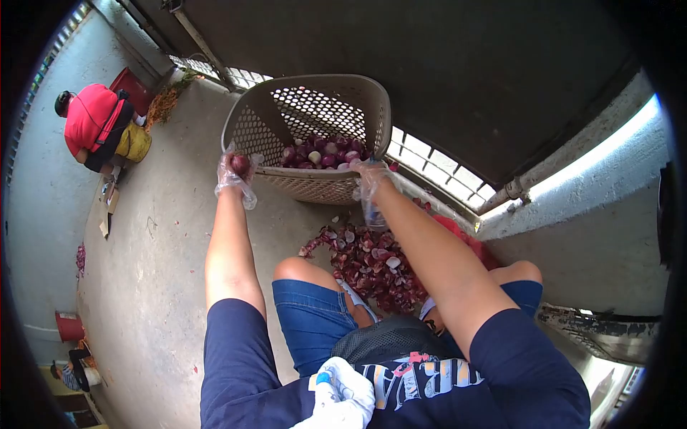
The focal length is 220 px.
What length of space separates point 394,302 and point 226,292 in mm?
635

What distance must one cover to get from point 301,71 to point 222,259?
693mm

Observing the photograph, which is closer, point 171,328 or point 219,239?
point 219,239

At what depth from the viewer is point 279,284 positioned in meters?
0.422

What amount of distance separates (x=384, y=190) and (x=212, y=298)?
309 mm

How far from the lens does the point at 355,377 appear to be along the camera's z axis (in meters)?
0.201

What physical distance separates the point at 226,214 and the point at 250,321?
0.200 metres

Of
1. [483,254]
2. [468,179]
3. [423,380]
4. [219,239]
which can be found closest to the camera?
[423,380]

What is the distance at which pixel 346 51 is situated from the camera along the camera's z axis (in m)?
0.461

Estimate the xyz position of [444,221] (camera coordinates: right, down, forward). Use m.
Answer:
(0.310, 0.012, 0.608)

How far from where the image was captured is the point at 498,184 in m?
0.523

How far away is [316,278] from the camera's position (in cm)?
43.4

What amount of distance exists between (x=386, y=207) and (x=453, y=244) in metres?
0.132

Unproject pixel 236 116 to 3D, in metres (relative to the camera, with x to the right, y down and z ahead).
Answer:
(-0.304, -0.298, 0.541)

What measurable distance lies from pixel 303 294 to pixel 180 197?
1.015 meters

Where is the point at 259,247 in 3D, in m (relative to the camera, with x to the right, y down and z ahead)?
(-0.329, 0.118, 0.844)

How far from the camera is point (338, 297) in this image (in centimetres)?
43.8

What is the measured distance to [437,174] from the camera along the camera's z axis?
29.55 inches

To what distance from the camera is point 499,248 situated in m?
0.578

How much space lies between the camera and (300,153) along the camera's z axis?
78.4 cm

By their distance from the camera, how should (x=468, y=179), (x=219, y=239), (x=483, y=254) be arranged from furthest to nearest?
(x=468, y=179)
(x=483, y=254)
(x=219, y=239)

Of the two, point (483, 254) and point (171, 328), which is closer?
point (483, 254)
